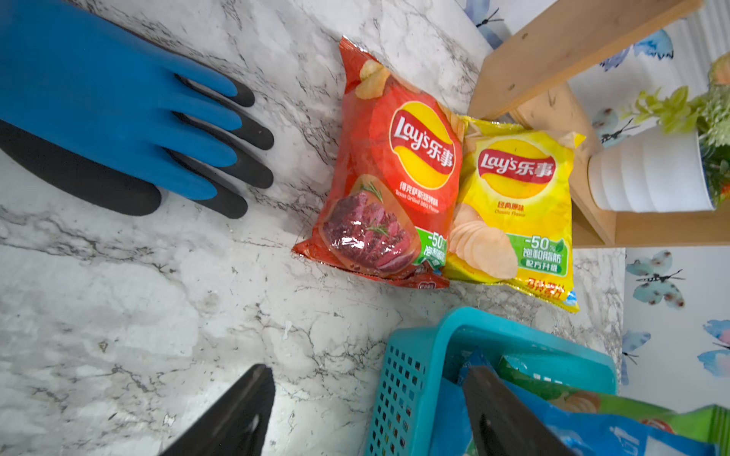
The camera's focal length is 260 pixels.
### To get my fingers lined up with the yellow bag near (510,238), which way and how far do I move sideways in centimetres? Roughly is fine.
right 15

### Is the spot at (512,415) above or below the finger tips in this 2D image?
below

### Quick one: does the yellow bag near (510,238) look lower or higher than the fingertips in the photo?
higher

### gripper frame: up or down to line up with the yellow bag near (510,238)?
down

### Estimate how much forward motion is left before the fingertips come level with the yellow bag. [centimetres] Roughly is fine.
17

